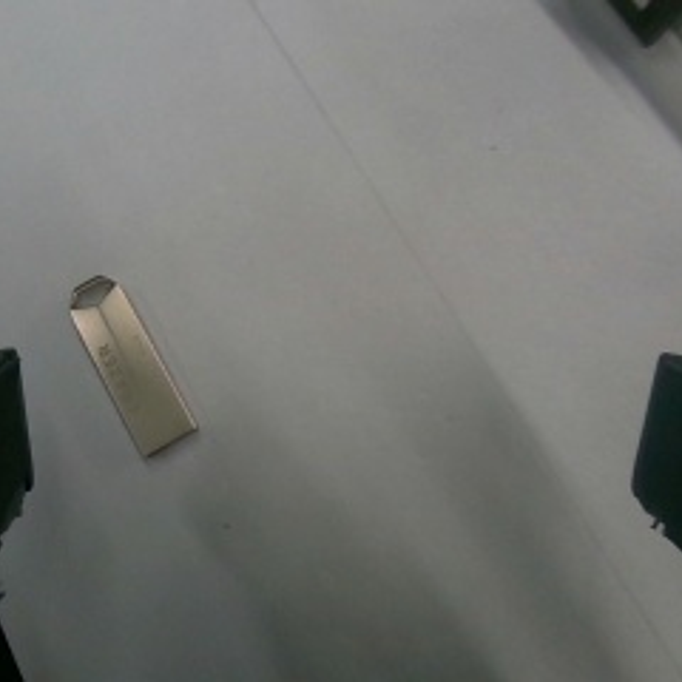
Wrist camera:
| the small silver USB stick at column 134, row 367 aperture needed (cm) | 1.3 |
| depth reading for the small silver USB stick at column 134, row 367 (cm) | 13.0 |
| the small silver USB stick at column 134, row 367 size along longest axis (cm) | 3.9 |
